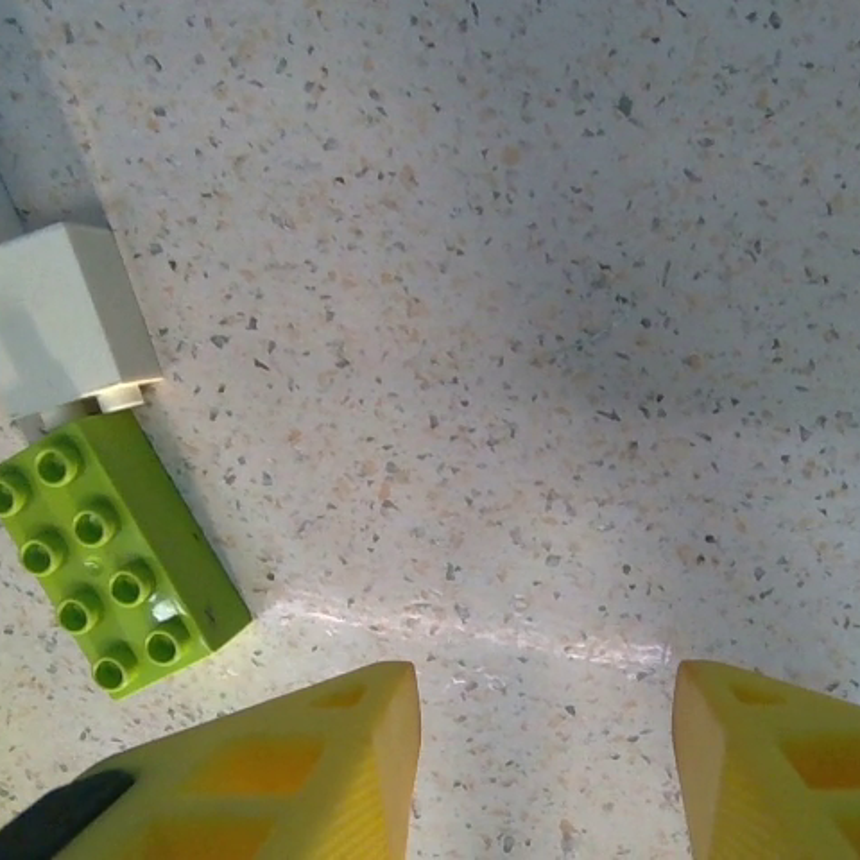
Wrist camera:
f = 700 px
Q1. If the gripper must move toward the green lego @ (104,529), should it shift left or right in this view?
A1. left

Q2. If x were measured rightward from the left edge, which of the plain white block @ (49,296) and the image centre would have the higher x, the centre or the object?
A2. the centre

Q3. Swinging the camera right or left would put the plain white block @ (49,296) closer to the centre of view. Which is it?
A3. left

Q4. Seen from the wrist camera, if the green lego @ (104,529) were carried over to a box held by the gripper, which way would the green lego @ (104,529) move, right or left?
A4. right

